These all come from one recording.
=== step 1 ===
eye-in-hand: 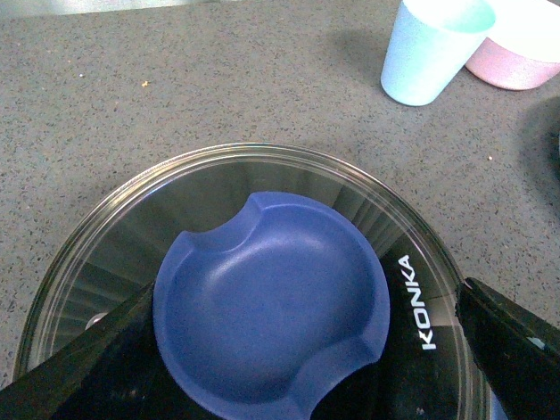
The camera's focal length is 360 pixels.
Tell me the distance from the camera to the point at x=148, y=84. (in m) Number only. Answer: 0.315
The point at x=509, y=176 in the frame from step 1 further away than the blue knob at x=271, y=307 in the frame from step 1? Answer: Yes
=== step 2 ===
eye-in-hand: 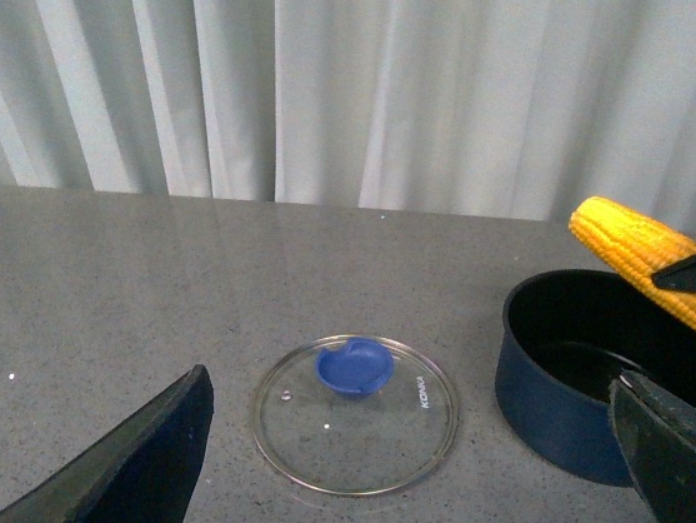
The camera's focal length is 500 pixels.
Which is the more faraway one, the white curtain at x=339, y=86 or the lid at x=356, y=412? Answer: white curtain
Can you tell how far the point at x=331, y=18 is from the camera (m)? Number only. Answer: 0.638
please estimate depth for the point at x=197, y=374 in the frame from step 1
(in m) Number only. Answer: 0.083
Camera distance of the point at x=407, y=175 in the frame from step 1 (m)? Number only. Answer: 0.292
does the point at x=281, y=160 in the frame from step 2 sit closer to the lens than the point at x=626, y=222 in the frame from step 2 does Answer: No
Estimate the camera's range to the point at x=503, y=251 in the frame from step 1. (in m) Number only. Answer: 0.261
